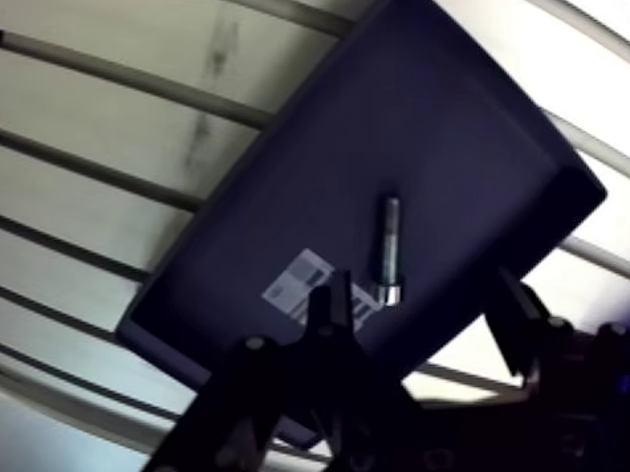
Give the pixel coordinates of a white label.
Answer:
(300, 277)

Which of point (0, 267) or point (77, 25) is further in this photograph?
point (0, 267)

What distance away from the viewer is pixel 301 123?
0.211 metres

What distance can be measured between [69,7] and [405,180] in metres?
0.172

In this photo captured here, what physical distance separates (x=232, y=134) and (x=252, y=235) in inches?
1.87

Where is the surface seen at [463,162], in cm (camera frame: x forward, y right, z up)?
(21.6, 6.5, 3.2)

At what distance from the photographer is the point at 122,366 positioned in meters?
0.286

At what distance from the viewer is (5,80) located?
0.208m

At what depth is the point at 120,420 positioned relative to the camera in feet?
1.016

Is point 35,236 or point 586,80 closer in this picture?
point 586,80

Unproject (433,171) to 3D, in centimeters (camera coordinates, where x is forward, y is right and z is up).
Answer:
(21.9, 5.2, 2.8)

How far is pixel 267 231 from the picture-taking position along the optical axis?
234 mm

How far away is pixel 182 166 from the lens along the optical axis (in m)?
0.228

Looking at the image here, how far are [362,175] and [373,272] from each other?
47mm

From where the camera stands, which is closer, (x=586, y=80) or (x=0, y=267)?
(x=586, y=80)

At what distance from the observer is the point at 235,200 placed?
0.748ft

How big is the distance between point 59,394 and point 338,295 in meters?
0.249

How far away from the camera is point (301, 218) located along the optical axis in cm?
23.1
